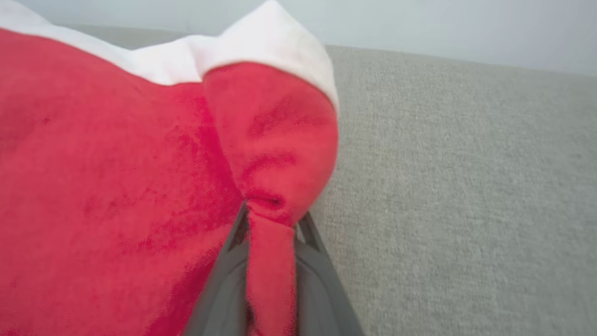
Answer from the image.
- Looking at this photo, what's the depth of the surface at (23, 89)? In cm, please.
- roughly 16.4 centimetres
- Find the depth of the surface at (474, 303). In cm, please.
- roughly 11.4 centimetres
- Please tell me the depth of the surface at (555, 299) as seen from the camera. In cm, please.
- roughly 11.5 centimetres
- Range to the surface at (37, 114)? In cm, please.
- roughly 15.8 centimetres
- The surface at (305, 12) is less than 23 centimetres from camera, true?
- no
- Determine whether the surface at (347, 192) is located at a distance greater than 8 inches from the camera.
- no
